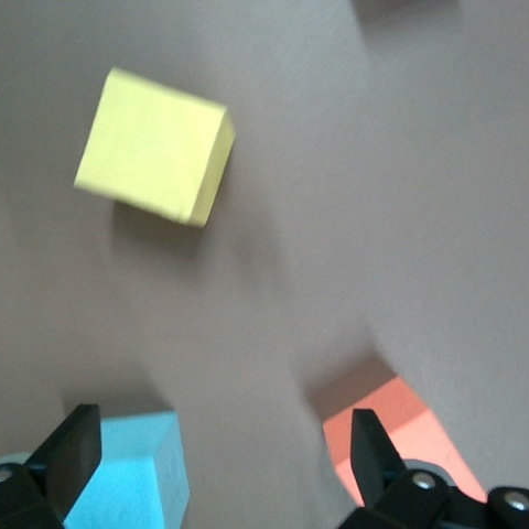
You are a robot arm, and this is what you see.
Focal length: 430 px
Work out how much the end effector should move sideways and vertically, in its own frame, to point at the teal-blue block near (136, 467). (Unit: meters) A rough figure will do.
left by 0.05, then down by 0.05
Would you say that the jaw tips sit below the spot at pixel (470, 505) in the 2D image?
No
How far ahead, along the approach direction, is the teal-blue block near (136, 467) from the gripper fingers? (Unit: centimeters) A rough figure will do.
5
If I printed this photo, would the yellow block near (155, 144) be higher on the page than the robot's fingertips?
Yes
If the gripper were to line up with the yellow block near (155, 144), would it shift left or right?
left
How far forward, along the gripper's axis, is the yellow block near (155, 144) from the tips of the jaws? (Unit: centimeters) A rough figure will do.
6
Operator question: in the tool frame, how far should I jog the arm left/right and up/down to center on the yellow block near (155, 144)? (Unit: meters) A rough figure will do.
left by 0.04, then up by 0.12
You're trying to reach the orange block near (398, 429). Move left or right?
right
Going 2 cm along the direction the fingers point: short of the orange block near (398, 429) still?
Yes
